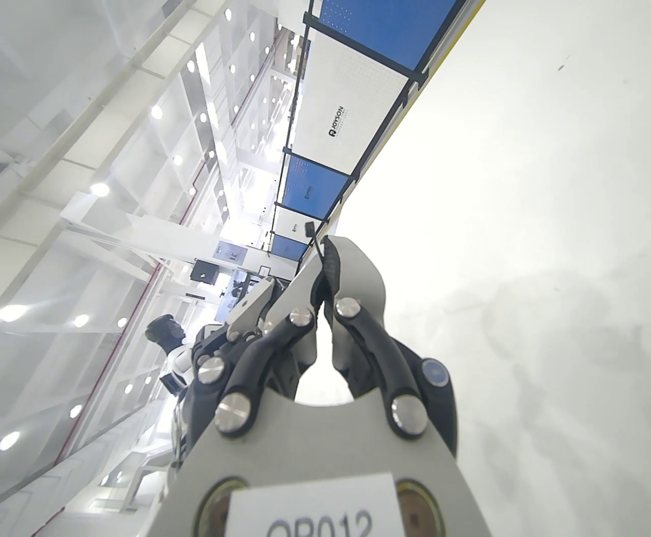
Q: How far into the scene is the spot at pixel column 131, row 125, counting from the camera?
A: Around 392.7 cm.
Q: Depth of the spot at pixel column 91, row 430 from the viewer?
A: Its depth is about 503.9 cm.
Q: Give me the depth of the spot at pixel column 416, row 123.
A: Approximately 36.6 cm.
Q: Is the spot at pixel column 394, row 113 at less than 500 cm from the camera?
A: yes
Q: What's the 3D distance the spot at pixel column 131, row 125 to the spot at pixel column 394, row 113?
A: Close to 451.2 cm.
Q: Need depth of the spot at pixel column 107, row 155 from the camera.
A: It's 372.5 cm away.
